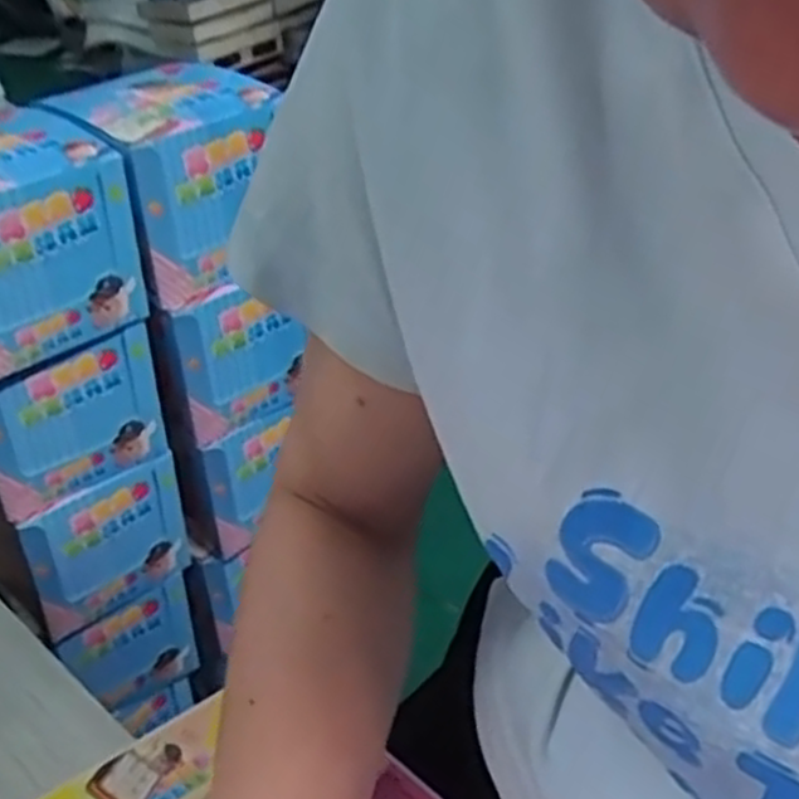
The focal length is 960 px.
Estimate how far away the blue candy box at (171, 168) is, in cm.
76.9
